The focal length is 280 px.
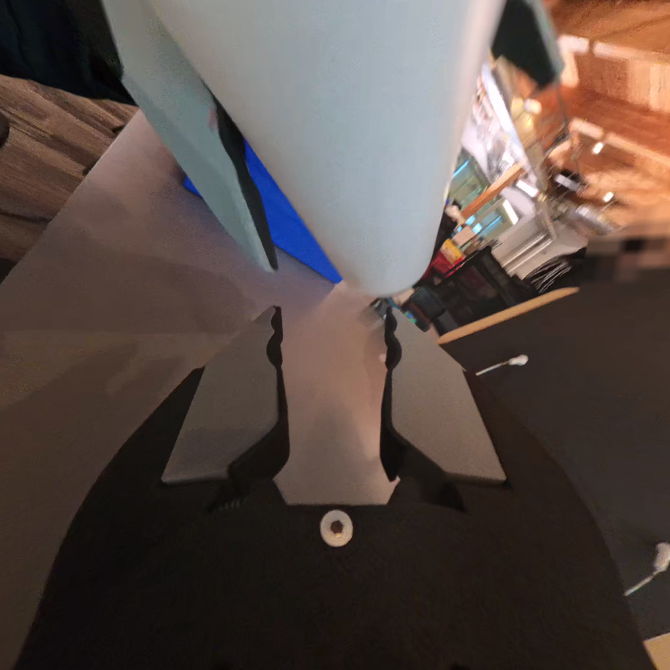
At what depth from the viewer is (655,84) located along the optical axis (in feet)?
10.422

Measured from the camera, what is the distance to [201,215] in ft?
1.117

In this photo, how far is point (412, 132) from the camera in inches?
2.48

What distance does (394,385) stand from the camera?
0.086 metres

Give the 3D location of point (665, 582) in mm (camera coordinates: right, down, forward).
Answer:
(267, 200, 227)

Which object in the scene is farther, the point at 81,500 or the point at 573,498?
the point at 81,500

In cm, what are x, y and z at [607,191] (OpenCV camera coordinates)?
(449.7, -238.0, 464.8)

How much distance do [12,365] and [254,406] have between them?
159mm

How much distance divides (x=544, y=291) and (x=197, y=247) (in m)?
1.602

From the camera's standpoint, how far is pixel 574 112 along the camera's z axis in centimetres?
410.6

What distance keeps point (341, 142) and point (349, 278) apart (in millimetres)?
83

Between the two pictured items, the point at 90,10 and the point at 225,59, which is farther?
the point at 90,10

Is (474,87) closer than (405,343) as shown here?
Yes

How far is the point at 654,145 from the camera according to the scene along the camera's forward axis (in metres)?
3.321

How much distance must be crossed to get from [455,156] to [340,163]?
0.137 feet

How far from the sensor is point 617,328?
32.7cm

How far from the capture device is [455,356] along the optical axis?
35.4cm

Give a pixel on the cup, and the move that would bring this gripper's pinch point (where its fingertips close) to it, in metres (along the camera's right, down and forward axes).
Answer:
(326,127), offset (-0.001, -0.029, -0.094)
